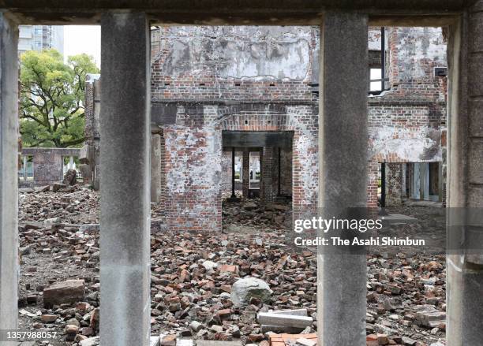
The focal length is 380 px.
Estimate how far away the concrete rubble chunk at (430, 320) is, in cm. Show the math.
Edge pixels: (416, 319), (445, 319)
Physical size ~ 38.2 cm
Size in the image = 445 - 416 = 29 px
Distance = focal length * physical size / size in the image = 380 * 38.2 / 29 = 500.6 cm
